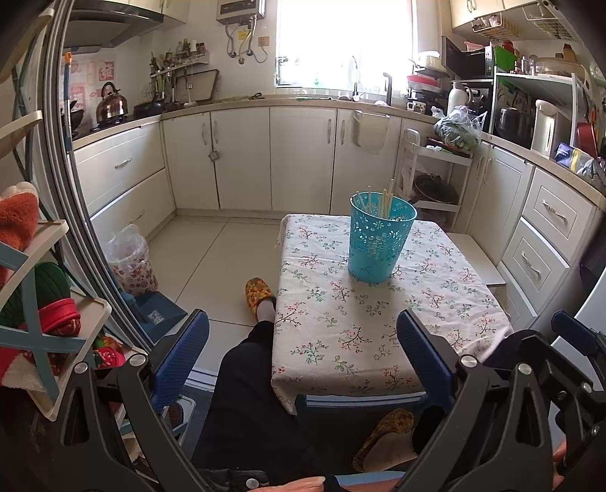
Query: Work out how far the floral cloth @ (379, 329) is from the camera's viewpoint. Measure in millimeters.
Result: about 372 millimeters
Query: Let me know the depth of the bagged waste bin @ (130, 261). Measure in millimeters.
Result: about 786 millimeters
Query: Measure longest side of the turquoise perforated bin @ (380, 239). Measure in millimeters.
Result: about 191 millimeters
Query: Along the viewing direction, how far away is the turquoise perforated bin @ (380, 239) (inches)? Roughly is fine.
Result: about 16 inches
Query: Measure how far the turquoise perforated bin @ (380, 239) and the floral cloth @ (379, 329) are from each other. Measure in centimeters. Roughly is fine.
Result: about 16 centimeters
